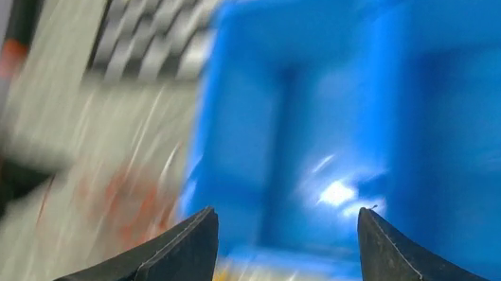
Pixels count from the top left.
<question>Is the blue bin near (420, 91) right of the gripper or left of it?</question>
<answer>The blue bin? right.</answer>
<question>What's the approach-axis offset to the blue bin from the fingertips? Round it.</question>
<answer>The blue bin: 20 cm.</answer>
